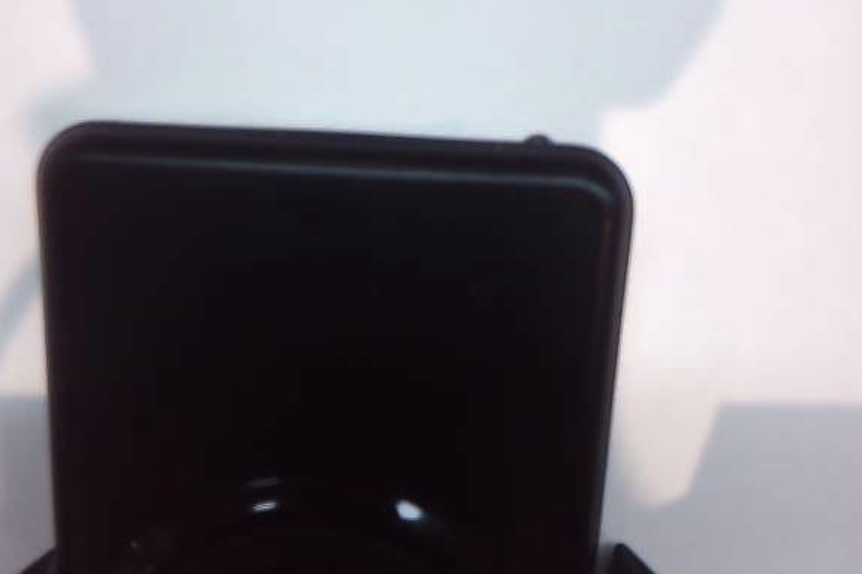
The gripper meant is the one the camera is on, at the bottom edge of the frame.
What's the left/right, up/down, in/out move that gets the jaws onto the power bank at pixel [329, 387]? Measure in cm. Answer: 0.0 left; 3.0 up; 0.1 forward
